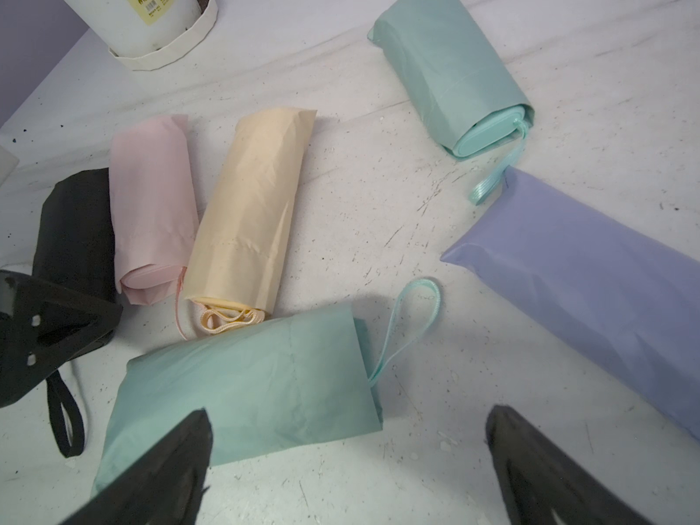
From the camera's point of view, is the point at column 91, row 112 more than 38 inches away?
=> no
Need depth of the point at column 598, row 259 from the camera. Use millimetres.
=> 154 millimetres
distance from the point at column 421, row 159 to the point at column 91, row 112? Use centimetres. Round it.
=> 46 centimetres
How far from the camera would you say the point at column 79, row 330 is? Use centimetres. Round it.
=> 21 centimetres
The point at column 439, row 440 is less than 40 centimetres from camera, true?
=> yes
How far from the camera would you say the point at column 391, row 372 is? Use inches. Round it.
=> 8 inches
